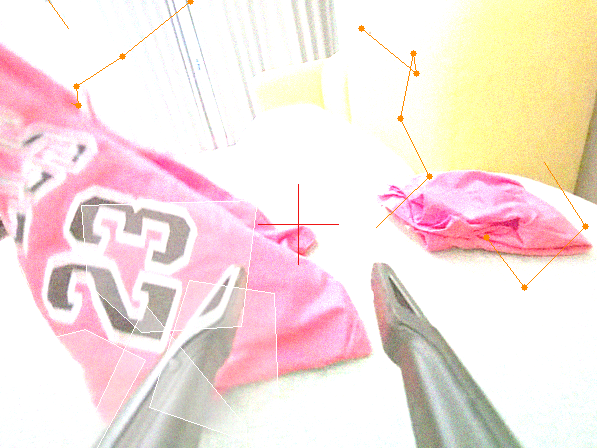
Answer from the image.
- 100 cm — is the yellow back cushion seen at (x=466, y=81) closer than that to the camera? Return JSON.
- {"result": true}
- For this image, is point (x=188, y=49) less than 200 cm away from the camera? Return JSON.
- {"result": false}
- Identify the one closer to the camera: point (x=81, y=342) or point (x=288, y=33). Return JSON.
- {"result": "point (x=81, y=342)"}
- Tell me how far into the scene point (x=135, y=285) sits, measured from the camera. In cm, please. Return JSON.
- {"result_cm": 19}
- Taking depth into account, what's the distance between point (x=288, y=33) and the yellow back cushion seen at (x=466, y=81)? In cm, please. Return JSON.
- {"result_cm": 335}
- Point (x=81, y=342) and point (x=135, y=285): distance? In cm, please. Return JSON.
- {"result_cm": 5}
